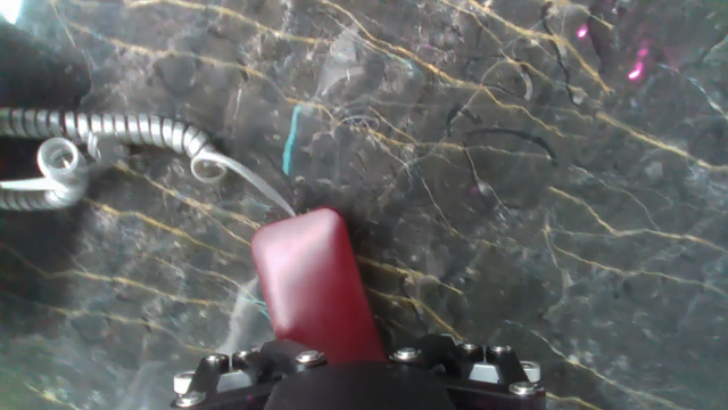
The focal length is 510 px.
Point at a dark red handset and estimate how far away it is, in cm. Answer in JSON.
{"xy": [314, 296], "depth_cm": 23.9}
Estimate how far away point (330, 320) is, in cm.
24.1
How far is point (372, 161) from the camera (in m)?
0.250
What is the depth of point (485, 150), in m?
0.248
